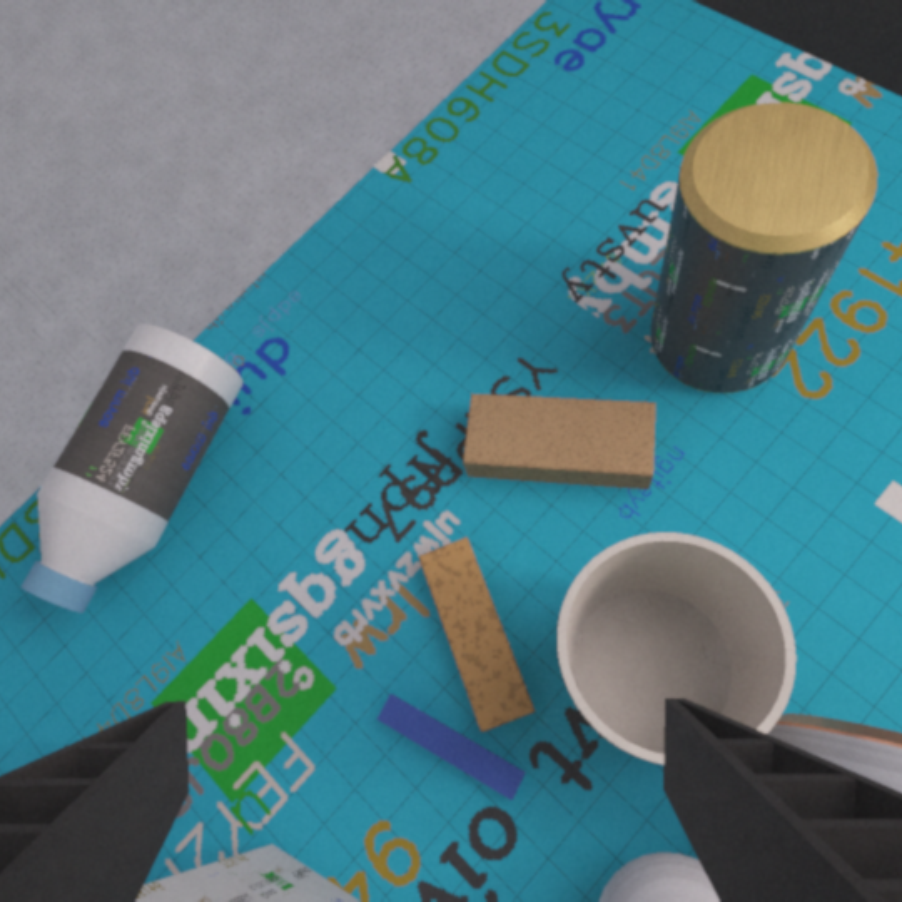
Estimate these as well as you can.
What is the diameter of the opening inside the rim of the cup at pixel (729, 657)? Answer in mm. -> 71
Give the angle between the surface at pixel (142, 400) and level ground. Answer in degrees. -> 18
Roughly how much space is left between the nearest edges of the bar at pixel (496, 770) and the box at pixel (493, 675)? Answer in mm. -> 5
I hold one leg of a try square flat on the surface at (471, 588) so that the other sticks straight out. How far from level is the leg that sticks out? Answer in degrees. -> 90
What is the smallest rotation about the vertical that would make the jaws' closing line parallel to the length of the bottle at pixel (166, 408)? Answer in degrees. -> 66
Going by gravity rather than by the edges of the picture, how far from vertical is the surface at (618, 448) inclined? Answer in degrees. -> 90
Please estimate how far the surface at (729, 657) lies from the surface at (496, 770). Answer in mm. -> 109
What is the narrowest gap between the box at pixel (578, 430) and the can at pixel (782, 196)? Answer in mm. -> 23
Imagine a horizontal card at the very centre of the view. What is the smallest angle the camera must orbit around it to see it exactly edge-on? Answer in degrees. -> 67
